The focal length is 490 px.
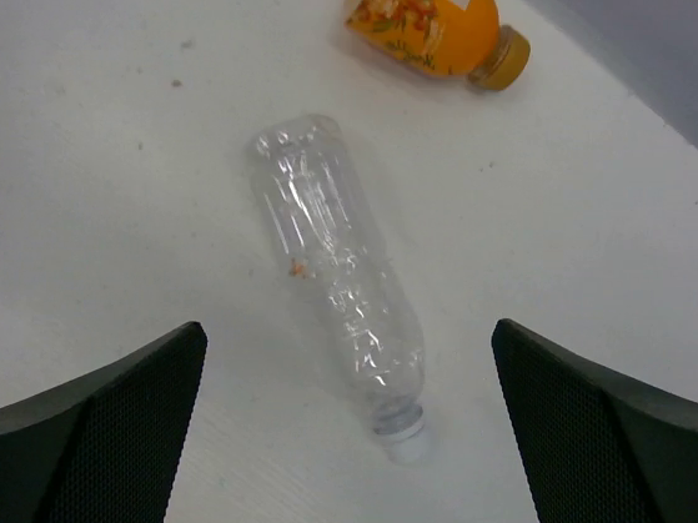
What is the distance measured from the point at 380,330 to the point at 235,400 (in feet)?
0.367

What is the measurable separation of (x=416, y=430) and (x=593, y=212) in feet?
0.681

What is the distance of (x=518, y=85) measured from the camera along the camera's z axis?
0.354m

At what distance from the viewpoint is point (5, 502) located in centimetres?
6.4

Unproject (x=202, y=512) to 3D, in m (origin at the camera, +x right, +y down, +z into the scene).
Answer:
(-0.093, 0.160, 0.312)

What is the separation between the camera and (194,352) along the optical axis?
137 mm

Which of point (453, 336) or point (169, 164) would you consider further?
point (453, 336)

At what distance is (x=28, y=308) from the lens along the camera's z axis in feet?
0.989

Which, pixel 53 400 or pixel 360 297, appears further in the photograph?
pixel 360 297

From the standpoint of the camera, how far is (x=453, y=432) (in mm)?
339

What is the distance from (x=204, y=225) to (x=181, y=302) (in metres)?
0.052

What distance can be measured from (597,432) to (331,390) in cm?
25.5

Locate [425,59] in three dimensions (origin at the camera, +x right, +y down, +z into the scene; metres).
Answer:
(0.047, -0.126, 0.303)

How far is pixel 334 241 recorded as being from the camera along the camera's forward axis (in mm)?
271

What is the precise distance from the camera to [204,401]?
315 millimetres

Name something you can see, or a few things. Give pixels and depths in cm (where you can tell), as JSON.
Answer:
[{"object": "plain clear bottle", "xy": [339, 280]}, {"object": "desk", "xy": [95, 139], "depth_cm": 31.1}, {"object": "stubby orange bottle", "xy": [431, 13], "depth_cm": 28.0}]

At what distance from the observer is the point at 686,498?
0.205 feet

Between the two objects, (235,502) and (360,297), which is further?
(235,502)
